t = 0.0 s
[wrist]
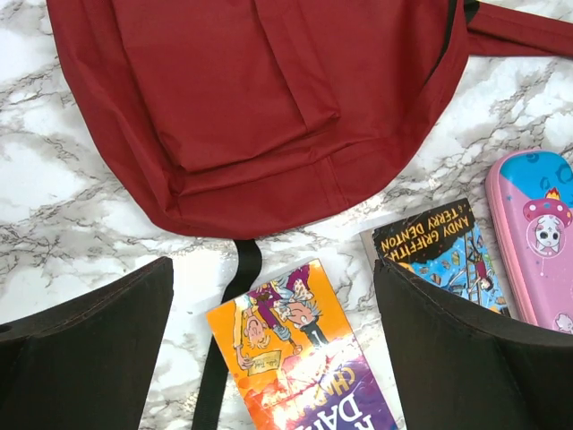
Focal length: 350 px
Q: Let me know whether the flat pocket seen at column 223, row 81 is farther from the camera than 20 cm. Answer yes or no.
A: Yes
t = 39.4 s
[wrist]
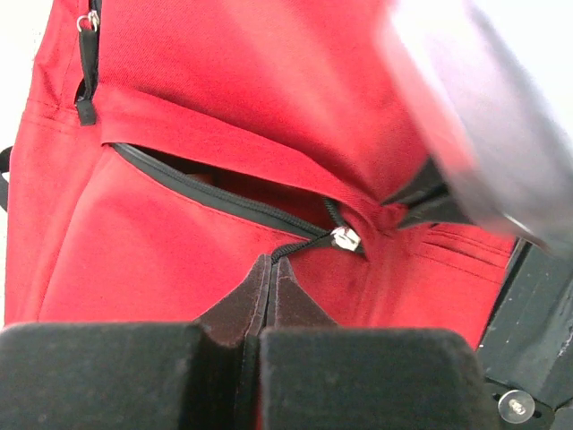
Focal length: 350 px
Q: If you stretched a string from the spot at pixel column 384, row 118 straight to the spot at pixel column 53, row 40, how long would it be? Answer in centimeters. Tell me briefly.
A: Straight line: 25.8 cm.
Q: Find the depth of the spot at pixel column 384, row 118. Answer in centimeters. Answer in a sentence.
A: That's 20.9 cm.
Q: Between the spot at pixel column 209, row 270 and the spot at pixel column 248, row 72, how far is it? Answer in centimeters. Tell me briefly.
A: Estimated: 12.3 cm.
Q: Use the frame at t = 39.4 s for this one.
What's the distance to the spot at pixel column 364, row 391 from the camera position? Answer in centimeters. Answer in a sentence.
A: I'd say 3.0 cm.
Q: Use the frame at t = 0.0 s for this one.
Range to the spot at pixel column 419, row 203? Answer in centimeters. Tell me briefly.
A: About 40.5 cm.
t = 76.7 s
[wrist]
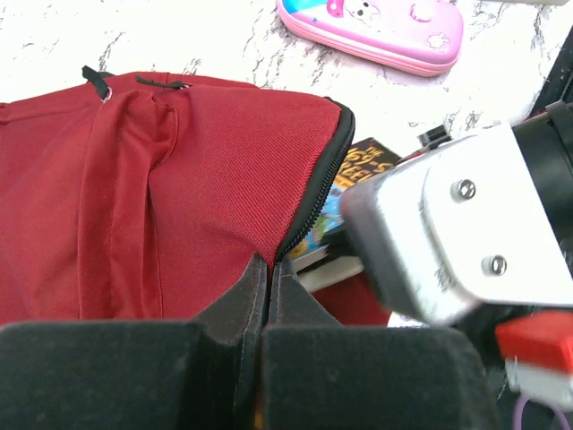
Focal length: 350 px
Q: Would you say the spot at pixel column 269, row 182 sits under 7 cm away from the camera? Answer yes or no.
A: No
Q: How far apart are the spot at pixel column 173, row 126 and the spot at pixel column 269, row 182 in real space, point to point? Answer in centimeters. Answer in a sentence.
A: The distance is about 15.8 cm.
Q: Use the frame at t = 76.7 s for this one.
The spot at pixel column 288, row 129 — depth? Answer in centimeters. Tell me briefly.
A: Looks like 17.0 cm.
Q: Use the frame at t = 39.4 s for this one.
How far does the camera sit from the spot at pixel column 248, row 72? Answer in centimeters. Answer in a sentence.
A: I'd estimate 21.5 cm.
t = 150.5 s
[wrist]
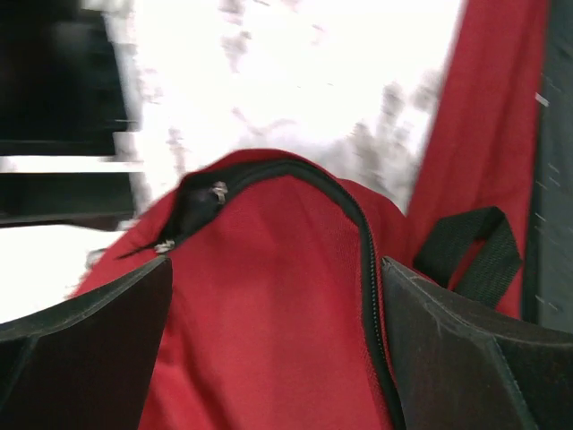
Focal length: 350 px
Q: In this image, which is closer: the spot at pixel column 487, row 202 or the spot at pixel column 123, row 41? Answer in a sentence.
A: The spot at pixel column 487, row 202 is closer.
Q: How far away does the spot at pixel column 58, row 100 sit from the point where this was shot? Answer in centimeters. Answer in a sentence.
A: I'd estimate 13.7 cm.
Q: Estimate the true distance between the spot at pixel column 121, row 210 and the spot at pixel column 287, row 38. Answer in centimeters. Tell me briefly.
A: Somewhere around 22.0 cm.
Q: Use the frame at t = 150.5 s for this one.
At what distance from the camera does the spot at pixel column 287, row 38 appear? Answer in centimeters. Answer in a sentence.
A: Its depth is about 29.8 cm.
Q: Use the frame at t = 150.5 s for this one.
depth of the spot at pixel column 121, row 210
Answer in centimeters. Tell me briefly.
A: 15.6 cm, roughly.
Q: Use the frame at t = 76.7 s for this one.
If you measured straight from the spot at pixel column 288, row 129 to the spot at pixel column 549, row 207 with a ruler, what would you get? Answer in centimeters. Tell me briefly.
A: Straight line: 11.5 cm.
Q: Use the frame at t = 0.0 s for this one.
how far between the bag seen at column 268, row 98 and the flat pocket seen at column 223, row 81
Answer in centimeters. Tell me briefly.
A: ~5.0 cm
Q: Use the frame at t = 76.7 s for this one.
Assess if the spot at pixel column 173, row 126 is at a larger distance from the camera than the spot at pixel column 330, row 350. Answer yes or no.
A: Yes
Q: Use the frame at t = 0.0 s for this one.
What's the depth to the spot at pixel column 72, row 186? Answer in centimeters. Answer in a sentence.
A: It's 36.5 cm away.
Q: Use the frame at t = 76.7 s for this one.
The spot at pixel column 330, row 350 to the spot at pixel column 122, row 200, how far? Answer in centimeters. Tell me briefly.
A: 27.7 cm
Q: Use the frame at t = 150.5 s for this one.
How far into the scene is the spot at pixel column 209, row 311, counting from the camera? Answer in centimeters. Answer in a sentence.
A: That's 23.2 cm.
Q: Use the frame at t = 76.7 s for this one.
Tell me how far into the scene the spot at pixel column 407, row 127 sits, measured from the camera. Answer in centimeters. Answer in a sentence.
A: Its depth is about 41.9 cm.
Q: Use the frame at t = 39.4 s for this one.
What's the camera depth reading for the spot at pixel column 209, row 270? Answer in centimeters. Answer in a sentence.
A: I'd estimate 20.6 cm.
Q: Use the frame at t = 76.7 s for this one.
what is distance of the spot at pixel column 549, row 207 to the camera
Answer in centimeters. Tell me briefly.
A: Roughly 13.8 cm.
